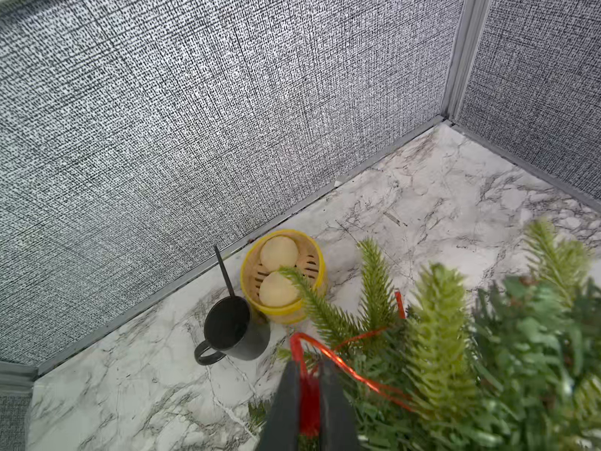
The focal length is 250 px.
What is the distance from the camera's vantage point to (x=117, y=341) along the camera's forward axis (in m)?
0.517

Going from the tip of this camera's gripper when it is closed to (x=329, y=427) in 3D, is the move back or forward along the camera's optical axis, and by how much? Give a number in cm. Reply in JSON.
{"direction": "back", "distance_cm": 3.7}

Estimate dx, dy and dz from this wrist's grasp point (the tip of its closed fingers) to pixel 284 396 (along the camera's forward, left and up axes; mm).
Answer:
(-23, 5, 7)

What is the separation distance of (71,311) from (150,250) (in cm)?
20.3

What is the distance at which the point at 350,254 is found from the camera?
0.511 m

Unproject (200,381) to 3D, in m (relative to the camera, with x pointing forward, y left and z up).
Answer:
(0.443, 0.177, -0.259)

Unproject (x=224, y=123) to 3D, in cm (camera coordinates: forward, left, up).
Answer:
(44.8, 13.3, 16.7)

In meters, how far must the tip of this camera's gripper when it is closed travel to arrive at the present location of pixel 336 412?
0.036

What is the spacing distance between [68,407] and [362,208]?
67.7 centimetres

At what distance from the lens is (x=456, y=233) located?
48.9 centimetres

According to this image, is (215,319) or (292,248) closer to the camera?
(215,319)

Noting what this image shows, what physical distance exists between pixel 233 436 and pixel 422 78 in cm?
76.7

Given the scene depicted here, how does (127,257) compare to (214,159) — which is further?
(127,257)

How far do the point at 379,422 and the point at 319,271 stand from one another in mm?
309

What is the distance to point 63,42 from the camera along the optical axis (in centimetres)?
29.8

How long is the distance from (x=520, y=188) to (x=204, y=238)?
0.680m

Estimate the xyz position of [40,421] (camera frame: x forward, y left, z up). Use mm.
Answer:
(462, 480, -338)

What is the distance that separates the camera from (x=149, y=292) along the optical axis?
0.587 m

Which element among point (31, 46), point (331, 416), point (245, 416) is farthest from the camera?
point (245, 416)

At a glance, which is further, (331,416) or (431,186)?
(431,186)

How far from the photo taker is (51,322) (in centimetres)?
52.2

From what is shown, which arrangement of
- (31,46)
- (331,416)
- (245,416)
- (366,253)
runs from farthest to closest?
(245,416) > (31,46) > (366,253) > (331,416)

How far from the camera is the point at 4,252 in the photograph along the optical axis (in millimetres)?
404

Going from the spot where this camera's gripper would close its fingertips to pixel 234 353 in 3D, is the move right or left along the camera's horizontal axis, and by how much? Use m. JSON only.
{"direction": "left", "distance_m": 0.103}

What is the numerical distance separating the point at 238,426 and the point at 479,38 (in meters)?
0.850

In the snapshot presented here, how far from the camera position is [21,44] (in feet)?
0.931

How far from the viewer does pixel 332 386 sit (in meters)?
0.069
